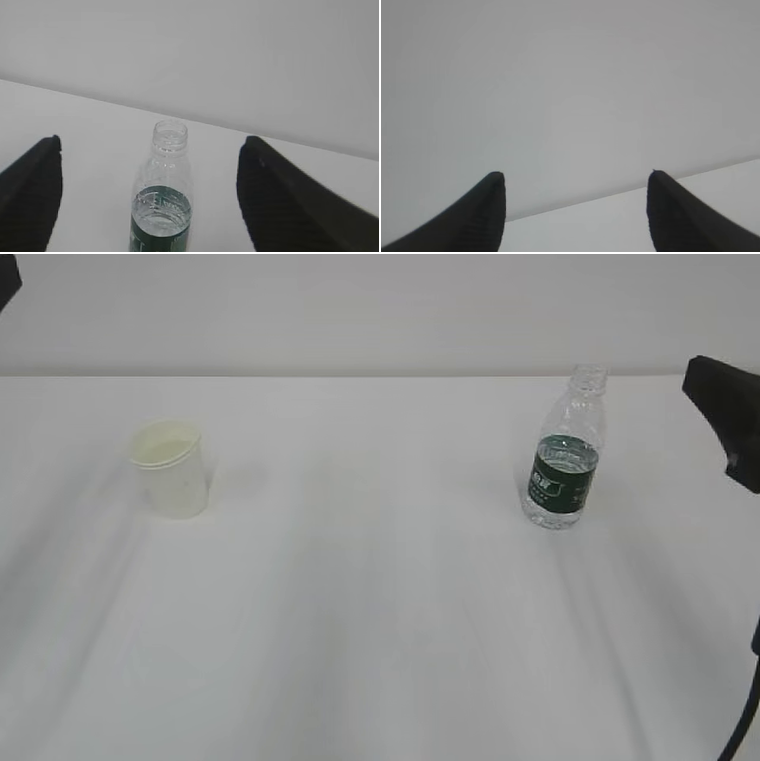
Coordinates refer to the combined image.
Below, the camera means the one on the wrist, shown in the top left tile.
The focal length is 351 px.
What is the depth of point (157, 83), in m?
0.64
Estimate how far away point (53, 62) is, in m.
0.69
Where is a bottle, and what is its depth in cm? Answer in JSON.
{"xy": [162, 211], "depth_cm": 31.3}
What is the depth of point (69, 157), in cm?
52.2
